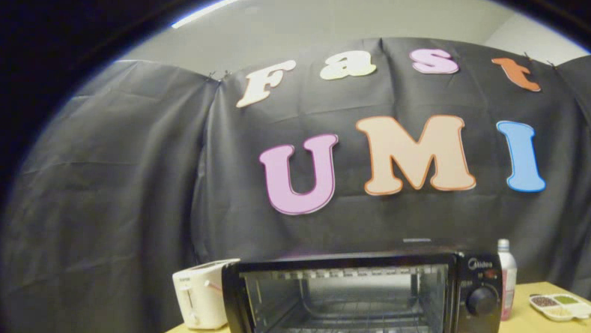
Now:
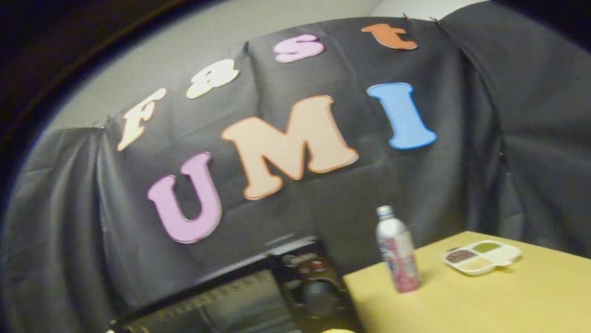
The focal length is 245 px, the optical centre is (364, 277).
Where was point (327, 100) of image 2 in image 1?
[460, 122]
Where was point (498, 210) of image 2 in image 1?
[575, 270]
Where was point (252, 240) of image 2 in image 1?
[354, 231]
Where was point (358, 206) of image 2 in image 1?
[462, 231]
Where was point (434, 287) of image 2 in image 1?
[520, 322]
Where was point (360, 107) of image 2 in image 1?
[486, 138]
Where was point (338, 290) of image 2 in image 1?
[497, 300]
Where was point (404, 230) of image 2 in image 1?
[514, 266]
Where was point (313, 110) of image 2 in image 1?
[446, 128]
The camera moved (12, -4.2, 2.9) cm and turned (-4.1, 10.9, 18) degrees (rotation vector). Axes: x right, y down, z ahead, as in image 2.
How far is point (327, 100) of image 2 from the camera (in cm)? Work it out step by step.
Match in image 1: (460, 122)
Lens distortion: too large to triangulate
Depth: about 54.9 cm
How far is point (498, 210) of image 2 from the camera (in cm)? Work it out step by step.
Match in image 1: (575, 270)
Lens distortion: too large to triangulate
Depth: about 79.4 cm
